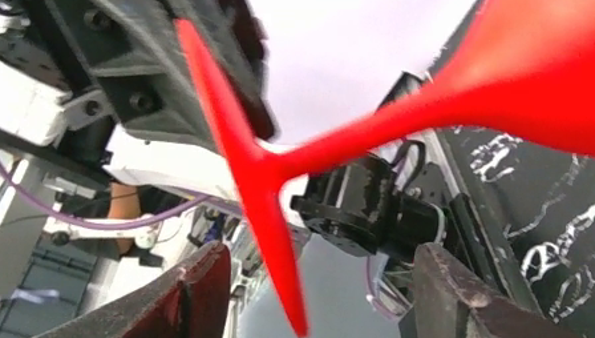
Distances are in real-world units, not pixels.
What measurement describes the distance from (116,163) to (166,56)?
0.408m

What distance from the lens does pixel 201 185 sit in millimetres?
539

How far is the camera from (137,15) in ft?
0.528

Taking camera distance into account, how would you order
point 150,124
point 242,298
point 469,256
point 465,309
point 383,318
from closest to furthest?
1. point 465,309
2. point 150,124
3. point 469,256
4. point 383,318
5. point 242,298

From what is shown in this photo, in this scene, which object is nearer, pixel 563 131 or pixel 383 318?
pixel 563 131

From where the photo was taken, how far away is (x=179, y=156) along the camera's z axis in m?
0.541

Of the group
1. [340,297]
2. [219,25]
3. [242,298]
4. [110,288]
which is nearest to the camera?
[219,25]

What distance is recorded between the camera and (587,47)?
0.115m

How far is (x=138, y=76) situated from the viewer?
206 mm

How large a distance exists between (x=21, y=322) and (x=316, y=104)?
207.1 cm

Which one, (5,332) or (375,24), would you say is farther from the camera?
(5,332)

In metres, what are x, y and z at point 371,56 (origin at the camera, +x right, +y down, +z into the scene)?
(0.099, -0.148, 0.762)

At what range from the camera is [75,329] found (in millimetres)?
89

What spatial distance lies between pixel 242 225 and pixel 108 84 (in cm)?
92.5

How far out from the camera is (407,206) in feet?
1.725

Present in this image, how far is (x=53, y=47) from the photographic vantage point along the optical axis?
211 millimetres

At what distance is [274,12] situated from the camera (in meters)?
0.730

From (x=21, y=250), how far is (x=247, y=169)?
3.353ft

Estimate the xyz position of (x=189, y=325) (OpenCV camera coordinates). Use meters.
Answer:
(-0.019, 0.028, 0.103)

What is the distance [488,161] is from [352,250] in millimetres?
155

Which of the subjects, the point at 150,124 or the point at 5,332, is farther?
the point at 5,332

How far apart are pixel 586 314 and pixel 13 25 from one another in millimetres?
379

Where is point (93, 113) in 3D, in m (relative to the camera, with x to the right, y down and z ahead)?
(-0.075, -0.020, 0.222)
